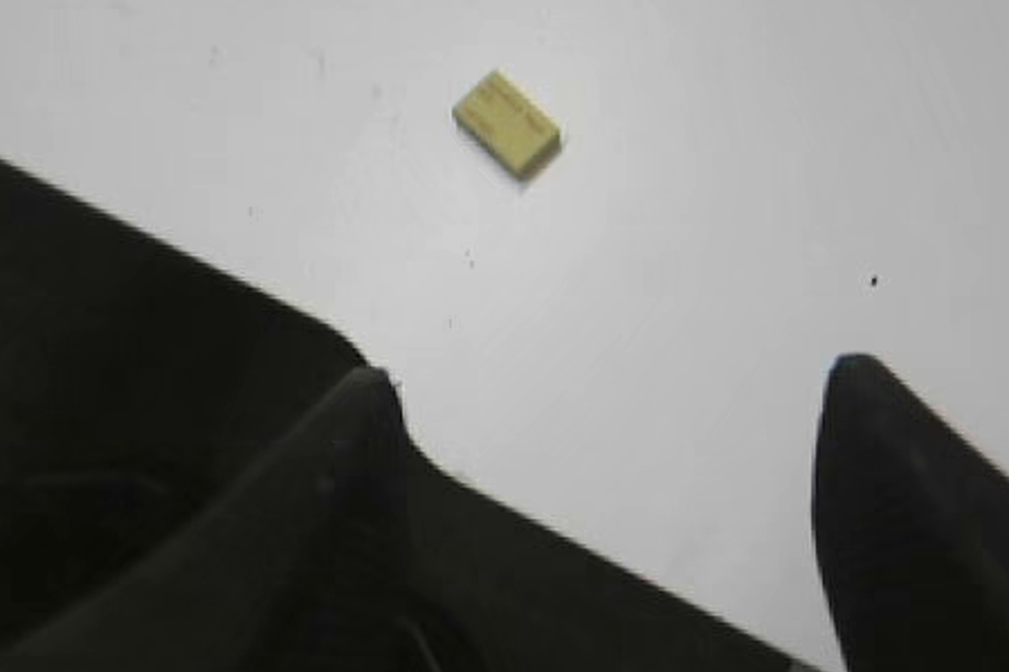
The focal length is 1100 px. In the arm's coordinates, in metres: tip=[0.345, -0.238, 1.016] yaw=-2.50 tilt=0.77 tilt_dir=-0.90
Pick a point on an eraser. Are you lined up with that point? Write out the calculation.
Eraser: pixel (506, 124)
Spot straight below the gripper: (622, 554)
Error right in the picture ≈ -0.038 m
Error up in the picture ≈ 0.137 m
Picture right, in the arm's axes = (cos(yaw), sin(yaw)) = (cos(-2.50), sin(-2.50)) = (-0.801, -0.598)
Picture up, in the arm's axes = (-sin(yaw), cos(yaw)) = (0.598, -0.801)
Move = error right × picture right + error up × picture up = -0.038 × (-0.801, -0.598) + 0.137 × (0.598, -0.801) = (0.112, -0.087) m
Goal = tip + move = (0.345, -0.238) + (0.112, -0.087) = (0.457, -0.325) m
Length of the move = √(0.112² + (-0.087)²) = 0.142 m
Lined up (within 0.02 m)? 0.142 ≥ 0.02, so no
